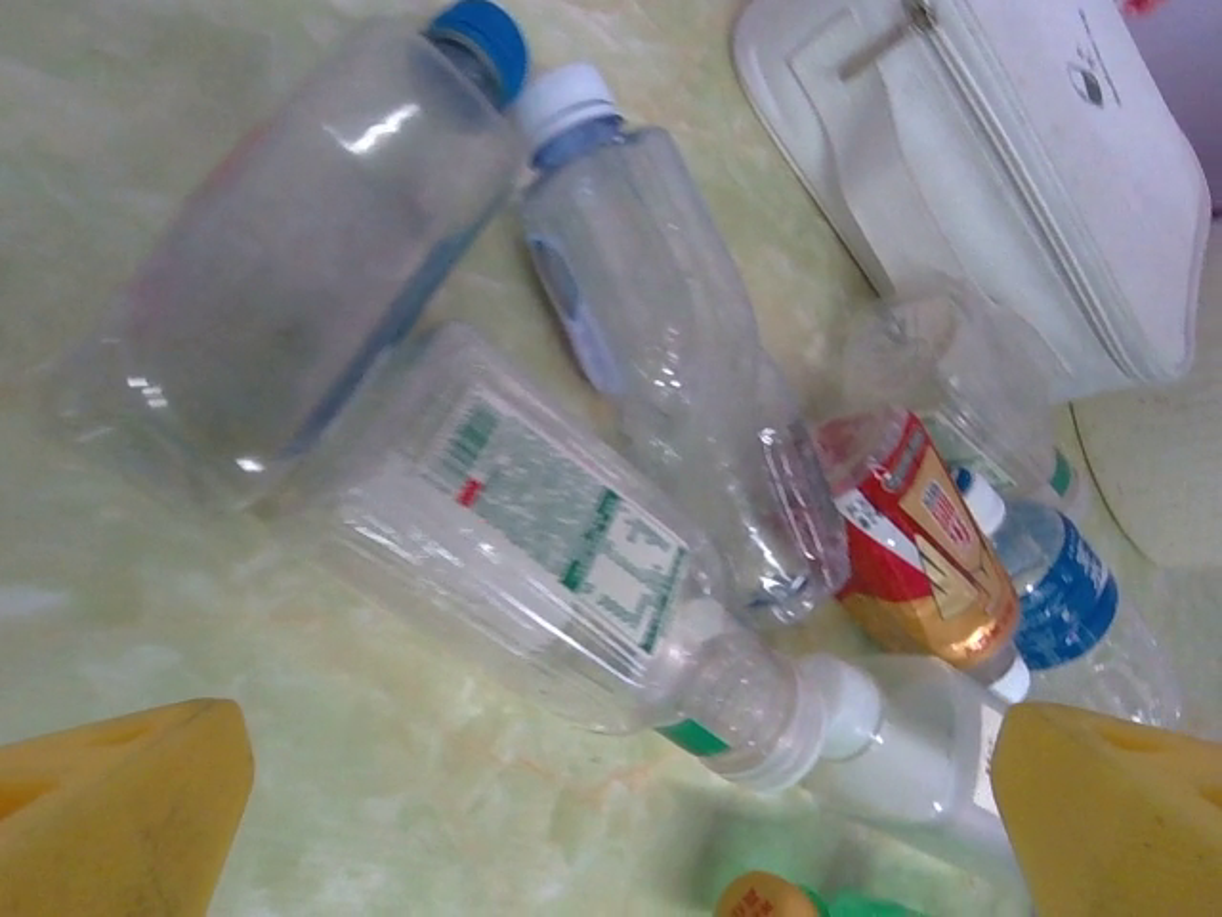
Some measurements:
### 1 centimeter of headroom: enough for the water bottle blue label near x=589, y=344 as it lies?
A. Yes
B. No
B. No

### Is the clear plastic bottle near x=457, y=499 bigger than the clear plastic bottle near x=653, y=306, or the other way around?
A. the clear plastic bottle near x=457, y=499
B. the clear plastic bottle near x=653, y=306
B. the clear plastic bottle near x=653, y=306

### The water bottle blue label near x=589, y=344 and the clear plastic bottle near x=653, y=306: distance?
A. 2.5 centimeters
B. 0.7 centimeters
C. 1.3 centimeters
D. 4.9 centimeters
A. 2.5 centimeters

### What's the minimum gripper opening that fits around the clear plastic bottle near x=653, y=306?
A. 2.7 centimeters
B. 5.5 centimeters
B. 5.5 centimeters

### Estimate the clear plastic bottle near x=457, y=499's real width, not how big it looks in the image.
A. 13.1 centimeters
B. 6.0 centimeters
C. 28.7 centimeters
B. 6.0 centimeters

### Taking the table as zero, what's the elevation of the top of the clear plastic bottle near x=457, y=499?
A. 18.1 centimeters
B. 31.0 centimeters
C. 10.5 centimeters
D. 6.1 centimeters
D. 6.1 centimeters

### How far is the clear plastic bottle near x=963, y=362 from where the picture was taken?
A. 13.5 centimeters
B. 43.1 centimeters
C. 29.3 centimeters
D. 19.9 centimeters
C. 29.3 centimeters

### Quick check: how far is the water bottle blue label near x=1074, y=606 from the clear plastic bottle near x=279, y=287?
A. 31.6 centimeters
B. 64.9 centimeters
A. 31.6 centimeters

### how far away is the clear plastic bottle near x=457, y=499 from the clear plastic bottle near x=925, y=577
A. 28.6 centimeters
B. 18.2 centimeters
B. 18.2 centimeters

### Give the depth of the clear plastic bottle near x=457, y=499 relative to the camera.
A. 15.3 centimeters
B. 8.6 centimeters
A. 15.3 centimeters

